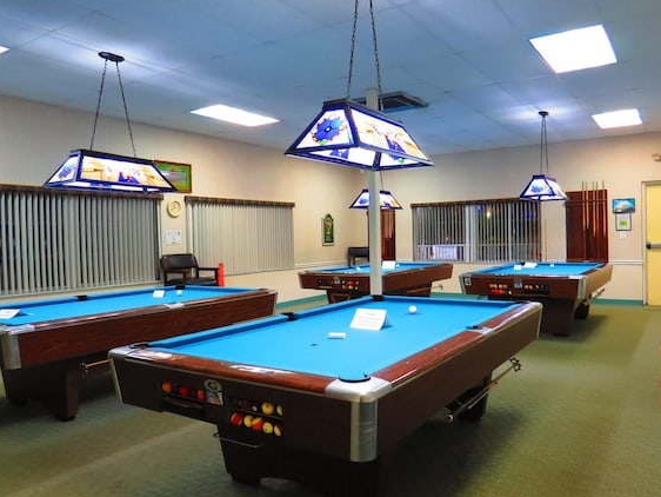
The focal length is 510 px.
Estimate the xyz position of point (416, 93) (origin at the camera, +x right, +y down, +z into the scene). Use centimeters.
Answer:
(92, -165, 539)

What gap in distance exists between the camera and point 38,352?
9.66 ft

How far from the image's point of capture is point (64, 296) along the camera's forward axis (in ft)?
18.4

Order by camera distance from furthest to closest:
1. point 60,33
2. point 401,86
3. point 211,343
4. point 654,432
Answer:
1. point 401,86
2. point 60,33
3. point 654,432
4. point 211,343

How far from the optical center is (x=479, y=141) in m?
8.29

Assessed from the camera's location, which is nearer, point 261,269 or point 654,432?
point 654,432

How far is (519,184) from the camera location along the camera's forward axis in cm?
871

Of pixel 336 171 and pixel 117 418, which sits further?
pixel 336 171

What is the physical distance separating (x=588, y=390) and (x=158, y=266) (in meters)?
5.16

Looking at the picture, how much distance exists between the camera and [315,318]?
10.2ft

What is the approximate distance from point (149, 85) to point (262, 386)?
4166mm

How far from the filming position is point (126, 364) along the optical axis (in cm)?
207

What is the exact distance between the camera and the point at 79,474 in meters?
2.62

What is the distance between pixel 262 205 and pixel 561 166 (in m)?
4.96

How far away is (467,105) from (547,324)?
266cm

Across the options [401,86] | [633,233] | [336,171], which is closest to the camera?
[401,86]

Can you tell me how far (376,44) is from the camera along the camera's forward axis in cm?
398

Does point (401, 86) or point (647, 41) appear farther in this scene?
point (401, 86)

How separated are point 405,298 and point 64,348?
2.28 meters

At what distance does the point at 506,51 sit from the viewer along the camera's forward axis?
4172mm

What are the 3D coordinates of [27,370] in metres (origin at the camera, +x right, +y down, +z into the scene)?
(-2.15, 0.86, 3.60)

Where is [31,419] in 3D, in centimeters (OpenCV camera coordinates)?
(-202, 115, 343)

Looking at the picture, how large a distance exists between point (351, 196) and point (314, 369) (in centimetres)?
859
